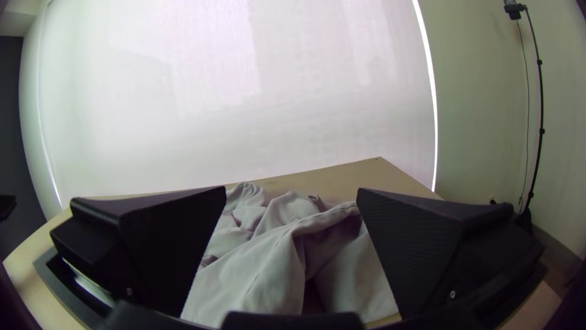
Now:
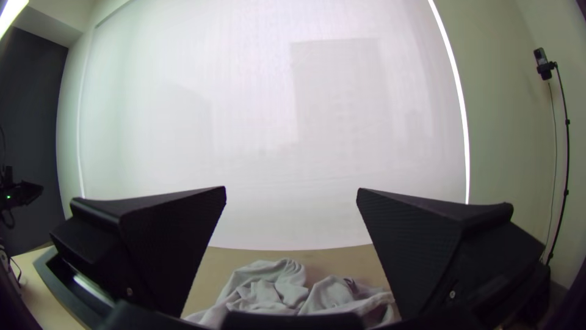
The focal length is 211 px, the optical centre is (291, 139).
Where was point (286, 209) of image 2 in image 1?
[241, 135]
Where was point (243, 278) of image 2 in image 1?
hidden
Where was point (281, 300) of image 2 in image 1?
[238, 226]
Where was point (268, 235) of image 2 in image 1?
[226, 167]
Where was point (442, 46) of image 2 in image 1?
out of view
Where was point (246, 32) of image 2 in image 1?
out of view
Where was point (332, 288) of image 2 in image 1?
[293, 202]
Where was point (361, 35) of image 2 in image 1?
out of view
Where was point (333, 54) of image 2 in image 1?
out of view
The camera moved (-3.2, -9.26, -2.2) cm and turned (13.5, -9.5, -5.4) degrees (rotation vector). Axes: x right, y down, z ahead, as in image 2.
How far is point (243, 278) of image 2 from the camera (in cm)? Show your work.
Same point in image 1: hidden, so can't triangulate
Estimated depth ≈ 40.3 cm
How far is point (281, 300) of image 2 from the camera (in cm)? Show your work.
Same point in image 1: (238, 226)
Lens distortion: too large to triangulate
Estimated depth ≈ 29.5 cm
